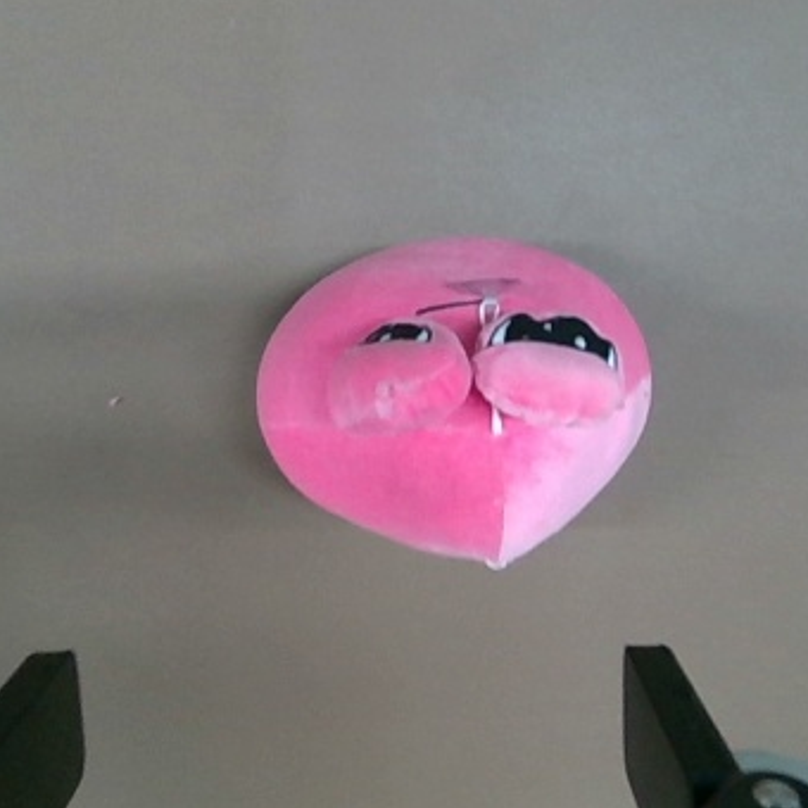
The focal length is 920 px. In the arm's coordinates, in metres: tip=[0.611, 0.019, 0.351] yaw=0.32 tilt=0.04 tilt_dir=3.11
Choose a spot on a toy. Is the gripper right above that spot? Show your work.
Toy: pixel (452, 388)
Going straight down, the gripper lands at: (404, 426)
Gap right in the image ≈ 0.019 m
Gap up in the image ≈ 0.021 m
Image right, in the arm's axes = (cos(yaw), sin(yaw)) = (cos(0.32), sin(0.32)) = (0.949, 0.315)
Image up, in the arm's axes = (-sin(yaw), cos(yaw)) = (-0.315, 0.949)
Move = gap right * image right + gap up * image up = 0.019 * (0.949, 0.315) + 0.021 * (-0.315, 0.949) = (0.011, 0.026) m
Goal = tip + move = (0.611, 0.019) + (0.011, 0.026) = (0.622, 0.045) m
Length of the move = sqrt(0.011^2 + 0.026^2) = 0.028 m
Lined up (within 0.02 m)? 0.028 >= 0.02, so no
